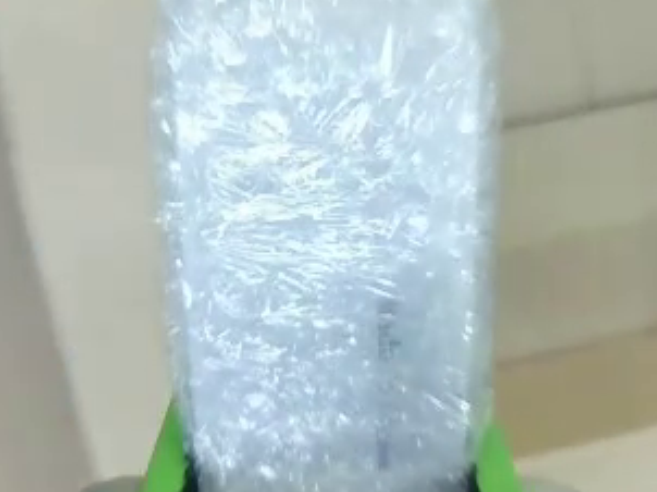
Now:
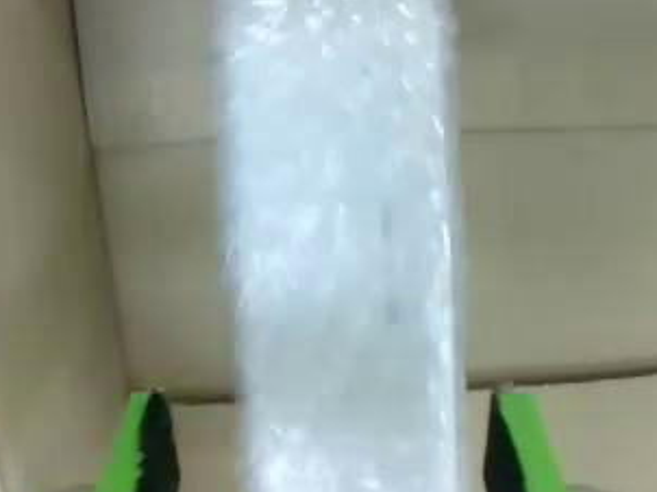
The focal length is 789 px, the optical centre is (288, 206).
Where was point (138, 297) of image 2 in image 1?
hidden
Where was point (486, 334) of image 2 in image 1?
[608, 68]
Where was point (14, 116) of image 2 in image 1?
out of view
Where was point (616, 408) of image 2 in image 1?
out of view
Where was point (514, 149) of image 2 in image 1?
out of view
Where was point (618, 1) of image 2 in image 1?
out of view
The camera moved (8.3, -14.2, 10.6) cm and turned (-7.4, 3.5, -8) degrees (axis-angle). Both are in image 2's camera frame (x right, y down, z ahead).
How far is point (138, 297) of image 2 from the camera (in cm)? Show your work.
In image 1: hidden, so can't triangulate
Depth ≈ 27.5 cm
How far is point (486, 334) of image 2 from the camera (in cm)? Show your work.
In image 1: (608, 68)
Lens distortion: too large to triangulate
Depth ≈ 26.9 cm
